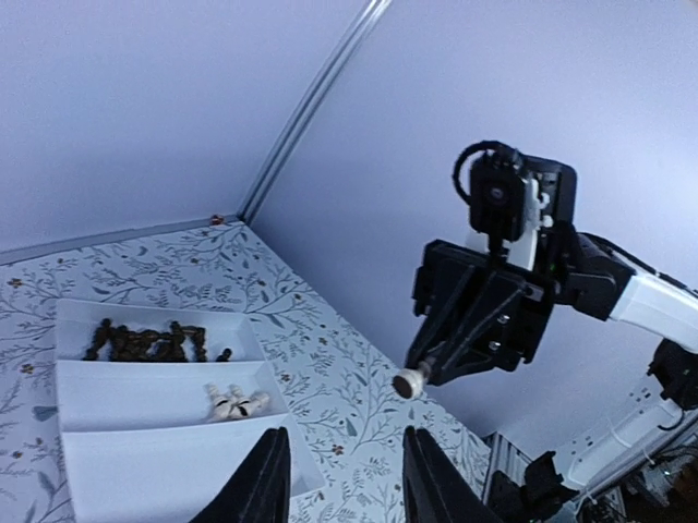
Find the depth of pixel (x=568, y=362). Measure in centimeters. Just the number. 60.0
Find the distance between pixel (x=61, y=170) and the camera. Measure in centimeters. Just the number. 38.0
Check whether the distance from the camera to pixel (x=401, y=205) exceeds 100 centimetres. nope
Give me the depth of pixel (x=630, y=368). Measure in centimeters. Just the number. 54.2
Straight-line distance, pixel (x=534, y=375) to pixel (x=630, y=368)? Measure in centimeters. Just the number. 19.8
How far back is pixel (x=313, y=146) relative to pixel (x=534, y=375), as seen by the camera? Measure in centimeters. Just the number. 11.3
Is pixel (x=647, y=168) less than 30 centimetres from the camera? nope
